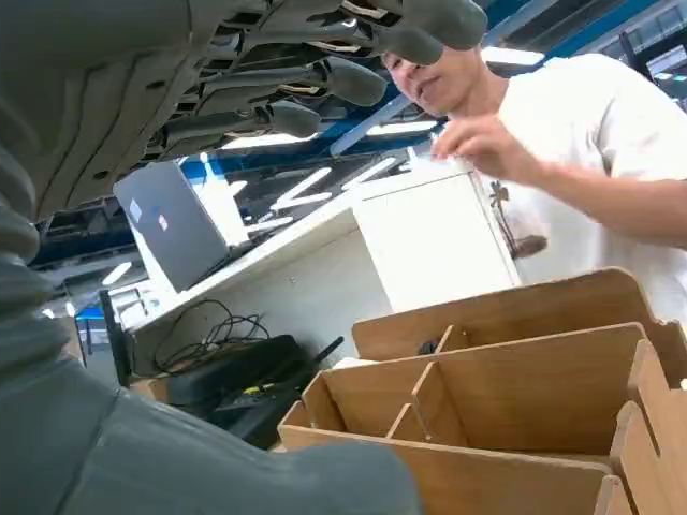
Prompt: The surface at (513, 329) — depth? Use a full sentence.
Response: The z-distance from the camera to the surface at (513, 329) is 22.4 centimetres.

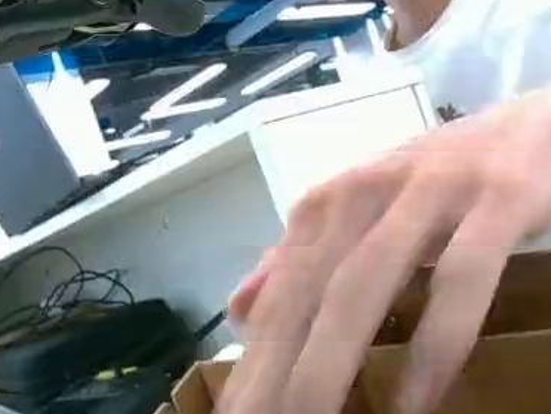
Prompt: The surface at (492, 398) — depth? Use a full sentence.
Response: The z-distance from the camera to the surface at (492, 398) is 19.3 centimetres.

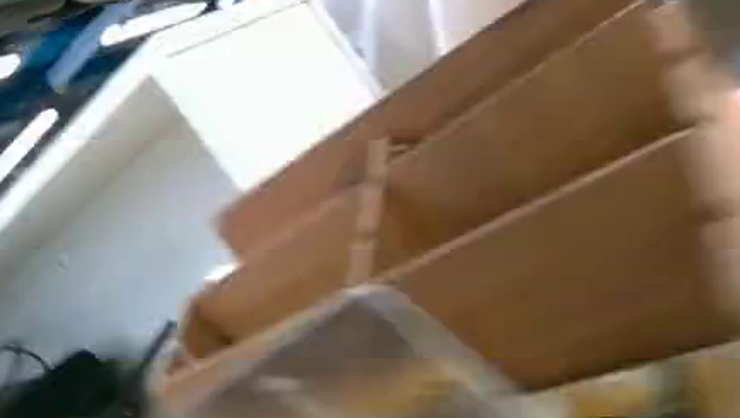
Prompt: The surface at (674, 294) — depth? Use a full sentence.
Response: The z-distance from the camera to the surface at (674, 294) is 15.9 centimetres.

